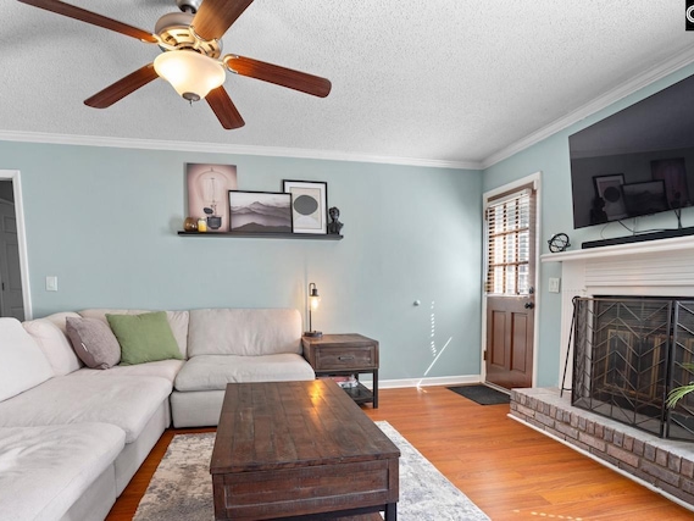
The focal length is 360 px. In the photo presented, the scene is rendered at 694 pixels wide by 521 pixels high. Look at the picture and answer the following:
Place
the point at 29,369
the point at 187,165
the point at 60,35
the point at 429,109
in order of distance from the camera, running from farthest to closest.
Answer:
the point at 187,165 > the point at 429,109 > the point at 29,369 > the point at 60,35

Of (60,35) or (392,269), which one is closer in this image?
(60,35)

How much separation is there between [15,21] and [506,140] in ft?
11.5

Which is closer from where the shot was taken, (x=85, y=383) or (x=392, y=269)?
(x=85, y=383)

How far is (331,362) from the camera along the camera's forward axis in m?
3.11

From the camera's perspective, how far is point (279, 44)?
6.48ft

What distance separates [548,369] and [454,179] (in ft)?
6.99

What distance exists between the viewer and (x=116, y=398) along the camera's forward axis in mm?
1982

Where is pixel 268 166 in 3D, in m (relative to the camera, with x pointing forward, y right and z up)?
(3.63, -0.78, 0.94)

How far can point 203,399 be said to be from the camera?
105 inches

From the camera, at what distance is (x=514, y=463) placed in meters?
2.20

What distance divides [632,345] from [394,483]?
1.86 meters

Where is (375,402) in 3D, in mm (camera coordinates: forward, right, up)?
(3176, 250, -1248)

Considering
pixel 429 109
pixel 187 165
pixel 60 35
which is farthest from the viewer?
pixel 187 165

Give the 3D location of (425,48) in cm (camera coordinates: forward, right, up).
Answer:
(198, 43, 117)

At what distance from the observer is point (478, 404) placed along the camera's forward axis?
3.25m

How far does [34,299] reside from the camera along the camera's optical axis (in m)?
3.28

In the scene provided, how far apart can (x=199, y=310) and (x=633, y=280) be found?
11.3ft

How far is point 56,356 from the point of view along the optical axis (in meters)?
2.54

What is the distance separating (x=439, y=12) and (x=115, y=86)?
166cm

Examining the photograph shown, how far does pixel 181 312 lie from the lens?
3361 mm

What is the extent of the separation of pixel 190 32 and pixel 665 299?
285 cm

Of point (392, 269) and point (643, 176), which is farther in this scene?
point (392, 269)
